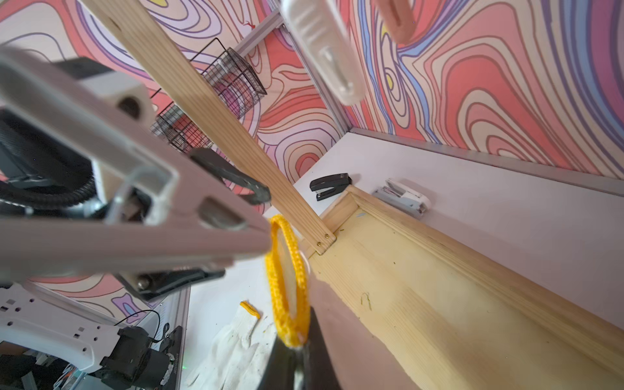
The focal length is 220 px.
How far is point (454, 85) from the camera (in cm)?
37.4
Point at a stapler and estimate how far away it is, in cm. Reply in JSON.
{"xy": [334, 182], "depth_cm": 54.2}
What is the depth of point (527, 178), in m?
0.32
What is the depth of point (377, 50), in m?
0.46
